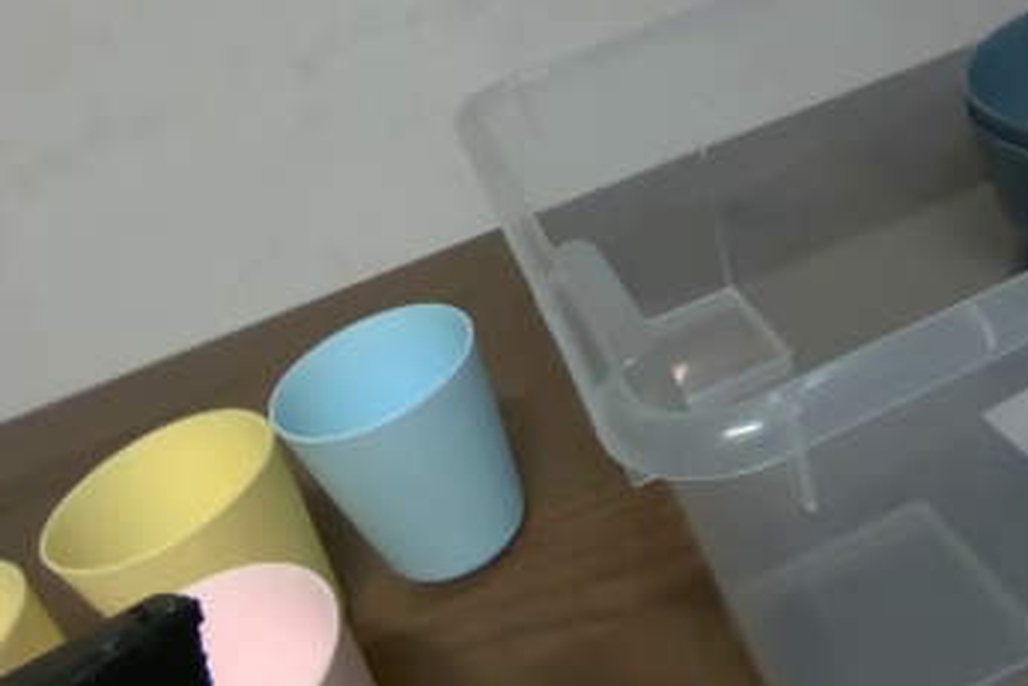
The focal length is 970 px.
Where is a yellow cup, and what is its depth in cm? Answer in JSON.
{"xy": [156, 508], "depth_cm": 34.4}
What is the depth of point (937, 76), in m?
0.46
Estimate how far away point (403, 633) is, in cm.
34.7
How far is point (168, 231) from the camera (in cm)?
57.0
